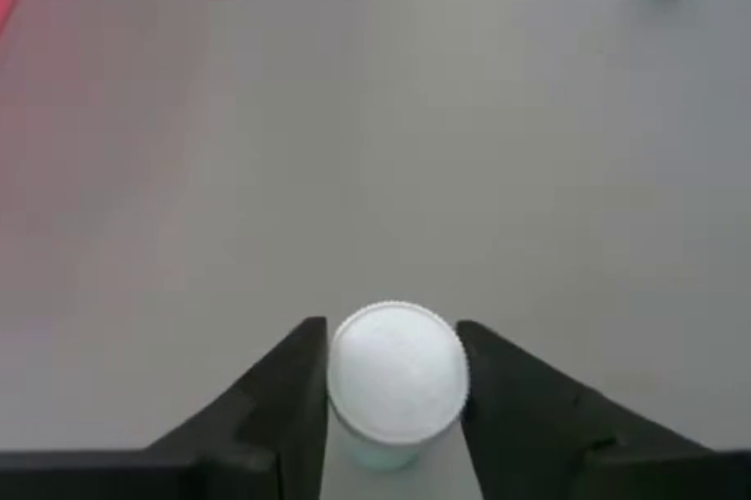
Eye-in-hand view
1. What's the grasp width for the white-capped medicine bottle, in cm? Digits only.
2.6
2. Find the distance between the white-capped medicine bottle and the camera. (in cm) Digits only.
9.3
